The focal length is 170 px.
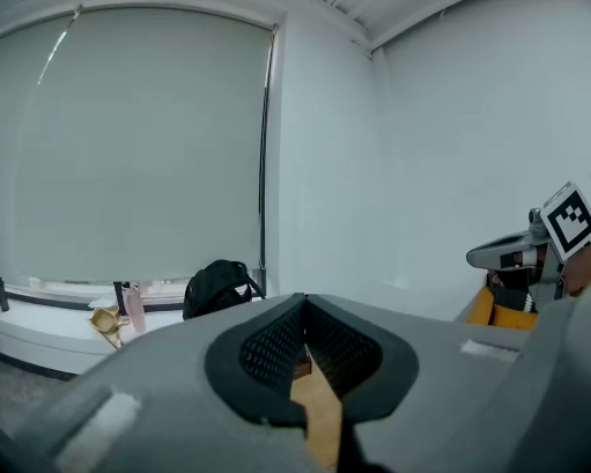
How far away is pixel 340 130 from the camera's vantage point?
1044mm

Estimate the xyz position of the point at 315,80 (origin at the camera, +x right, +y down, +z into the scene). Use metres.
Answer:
(0.127, -1.041, 0.894)

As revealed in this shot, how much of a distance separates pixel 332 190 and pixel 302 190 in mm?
224

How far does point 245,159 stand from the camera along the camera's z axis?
1021 mm

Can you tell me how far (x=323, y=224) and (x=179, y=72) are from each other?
1.347 meters

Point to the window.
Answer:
(113, 149)

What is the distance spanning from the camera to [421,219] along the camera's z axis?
1.167 meters

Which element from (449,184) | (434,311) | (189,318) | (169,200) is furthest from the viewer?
(434,311)

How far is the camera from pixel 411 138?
1.110m

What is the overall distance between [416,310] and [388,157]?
1325 millimetres

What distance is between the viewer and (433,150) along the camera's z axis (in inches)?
38.95

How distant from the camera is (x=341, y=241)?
1.159 metres

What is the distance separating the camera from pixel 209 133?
88.2 cm

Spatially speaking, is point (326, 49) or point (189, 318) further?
point (326, 49)

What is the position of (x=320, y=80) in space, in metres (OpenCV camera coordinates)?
(0.171, -1.068, 0.914)

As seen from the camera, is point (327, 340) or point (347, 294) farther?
point (347, 294)

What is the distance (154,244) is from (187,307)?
1.328ft

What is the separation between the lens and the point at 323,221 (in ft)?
3.500
